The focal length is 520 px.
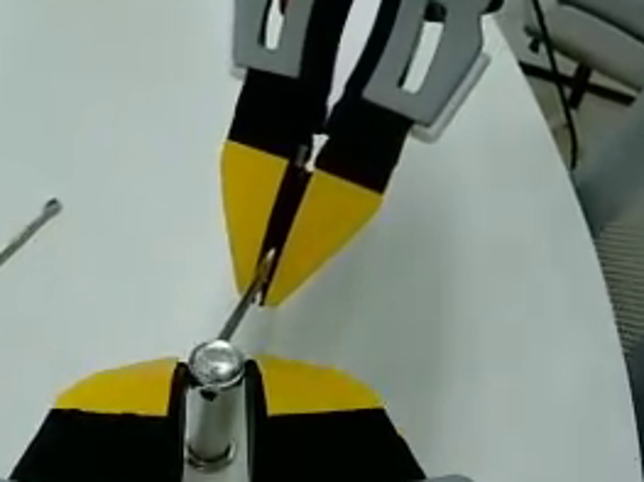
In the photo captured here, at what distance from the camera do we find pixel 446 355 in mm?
213

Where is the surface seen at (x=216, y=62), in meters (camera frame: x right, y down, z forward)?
(-0.074, -0.129, 0.352)

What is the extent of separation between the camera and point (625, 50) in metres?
1.46

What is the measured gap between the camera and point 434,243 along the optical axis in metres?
0.26

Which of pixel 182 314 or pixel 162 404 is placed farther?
pixel 182 314

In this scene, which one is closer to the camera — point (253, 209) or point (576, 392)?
point (253, 209)

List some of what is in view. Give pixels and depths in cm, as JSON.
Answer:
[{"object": "short silver cylindrical metal pin", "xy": [219, 407], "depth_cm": 13.2}]

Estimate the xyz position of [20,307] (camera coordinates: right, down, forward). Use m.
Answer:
(-0.119, 0.032, 0.184)

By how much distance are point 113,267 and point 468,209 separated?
0.618 feet

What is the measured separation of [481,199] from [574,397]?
0.423 ft

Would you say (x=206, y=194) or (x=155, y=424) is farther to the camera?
(x=206, y=194)

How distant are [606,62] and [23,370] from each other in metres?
1.69

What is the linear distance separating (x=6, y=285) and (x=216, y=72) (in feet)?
0.71

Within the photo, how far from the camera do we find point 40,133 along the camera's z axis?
0.26m

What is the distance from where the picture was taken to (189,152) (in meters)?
0.27

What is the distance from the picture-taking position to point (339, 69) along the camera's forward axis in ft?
1.24

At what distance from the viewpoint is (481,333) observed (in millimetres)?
223

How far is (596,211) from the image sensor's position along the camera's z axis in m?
0.31
